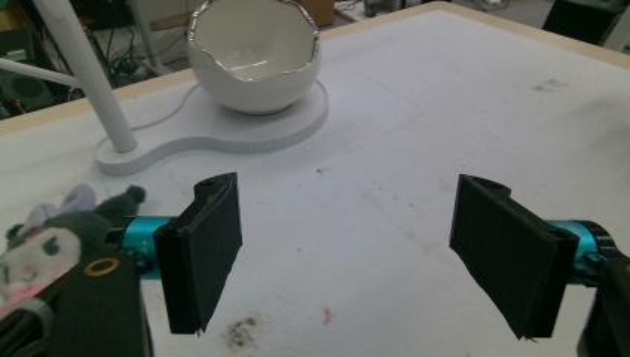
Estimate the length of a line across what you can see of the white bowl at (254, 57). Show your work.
Real span ~ 12.4 cm
Edge pixels: (189, 57), (320, 57)
Span in pixels = 320 - 189 = 131 px
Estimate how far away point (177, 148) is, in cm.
32.1
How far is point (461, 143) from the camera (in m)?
0.338
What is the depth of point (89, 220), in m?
0.201
